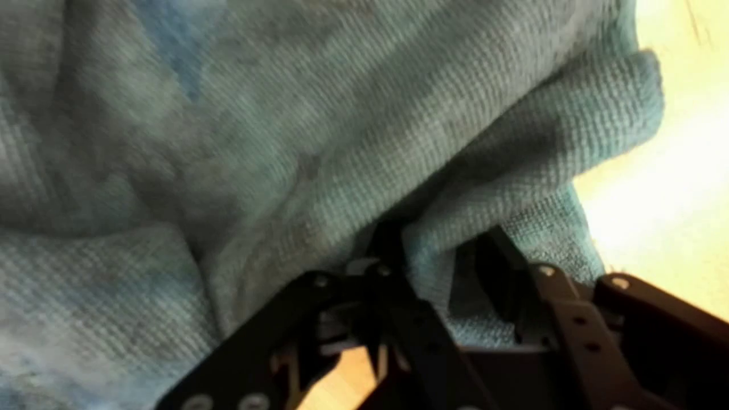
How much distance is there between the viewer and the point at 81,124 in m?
0.147

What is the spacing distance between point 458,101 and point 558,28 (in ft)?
0.115

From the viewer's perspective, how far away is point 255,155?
15.1cm

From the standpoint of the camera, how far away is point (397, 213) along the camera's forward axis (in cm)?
15.4

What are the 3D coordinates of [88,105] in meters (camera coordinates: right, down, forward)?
(-0.096, -0.035, 0.145)

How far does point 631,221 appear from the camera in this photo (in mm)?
176

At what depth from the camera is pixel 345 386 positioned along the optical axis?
0.215 meters

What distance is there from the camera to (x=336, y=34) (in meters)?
0.133

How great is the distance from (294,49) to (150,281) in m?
0.088

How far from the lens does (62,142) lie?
14.6cm

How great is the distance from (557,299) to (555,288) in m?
0.012

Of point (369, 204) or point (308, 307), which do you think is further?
point (369, 204)

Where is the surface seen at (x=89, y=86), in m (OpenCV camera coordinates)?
(-0.094, -0.041, 0.142)

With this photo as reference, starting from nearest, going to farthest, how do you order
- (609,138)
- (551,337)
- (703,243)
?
1. (551,337)
2. (609,138)
3. (703,243)

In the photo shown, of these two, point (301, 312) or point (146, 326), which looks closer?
point (301, 312)

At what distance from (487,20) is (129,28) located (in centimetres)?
11.1

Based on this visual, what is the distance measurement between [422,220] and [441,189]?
14mm

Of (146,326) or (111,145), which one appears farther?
(111,145)

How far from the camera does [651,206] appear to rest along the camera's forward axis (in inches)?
6.80

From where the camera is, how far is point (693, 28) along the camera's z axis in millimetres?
140

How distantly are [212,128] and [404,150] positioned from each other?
0.071m

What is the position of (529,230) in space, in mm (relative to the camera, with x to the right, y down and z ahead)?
(60, 9, 154)

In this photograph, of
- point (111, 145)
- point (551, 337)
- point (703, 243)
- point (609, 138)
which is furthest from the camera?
point (703, 243)
